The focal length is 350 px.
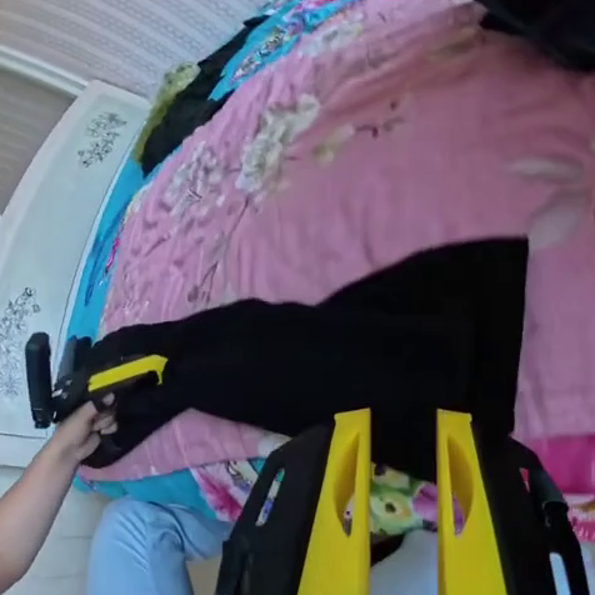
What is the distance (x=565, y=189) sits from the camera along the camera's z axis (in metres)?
0.236

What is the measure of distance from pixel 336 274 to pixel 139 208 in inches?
46.64

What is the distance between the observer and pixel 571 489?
17.7 centimetres

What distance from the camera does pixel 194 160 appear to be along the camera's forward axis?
101.2cm

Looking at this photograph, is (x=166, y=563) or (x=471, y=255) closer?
(x=471, y=255)

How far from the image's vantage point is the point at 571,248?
21.5 cm

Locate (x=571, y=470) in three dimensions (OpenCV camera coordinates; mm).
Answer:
(196, 116, 177)

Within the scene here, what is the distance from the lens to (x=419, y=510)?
0.277 m

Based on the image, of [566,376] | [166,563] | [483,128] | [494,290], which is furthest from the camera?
[166,563]

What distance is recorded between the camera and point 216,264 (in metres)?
0.631

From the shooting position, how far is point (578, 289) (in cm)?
20.2

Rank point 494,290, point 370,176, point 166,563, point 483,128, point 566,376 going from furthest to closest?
point 166,563
point 370,176
point 483,128
point 494,290
point 566,376

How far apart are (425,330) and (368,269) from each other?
10.4 cm

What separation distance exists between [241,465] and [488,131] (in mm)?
480

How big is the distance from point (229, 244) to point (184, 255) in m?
0.197

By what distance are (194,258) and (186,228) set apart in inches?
5.93

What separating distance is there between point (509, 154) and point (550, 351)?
197mm

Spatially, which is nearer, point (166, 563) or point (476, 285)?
point (476, 285)

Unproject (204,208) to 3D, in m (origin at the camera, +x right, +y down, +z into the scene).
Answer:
(-0.210, -0.202, 0.805)

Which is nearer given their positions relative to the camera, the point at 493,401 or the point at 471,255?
the point at 493,401

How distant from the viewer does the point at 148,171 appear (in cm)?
157.6

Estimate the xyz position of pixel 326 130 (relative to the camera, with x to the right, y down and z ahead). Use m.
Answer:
(0.031, -0.261, 0.542)

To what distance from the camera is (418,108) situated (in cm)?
40.8
